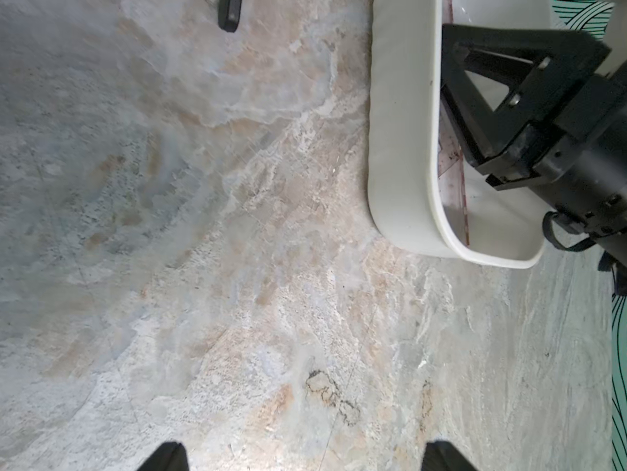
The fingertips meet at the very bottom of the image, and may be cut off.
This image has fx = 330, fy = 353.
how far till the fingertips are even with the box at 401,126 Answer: 0.161 metres
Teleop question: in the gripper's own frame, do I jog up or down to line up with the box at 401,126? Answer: up
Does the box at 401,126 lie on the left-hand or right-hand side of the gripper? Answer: right
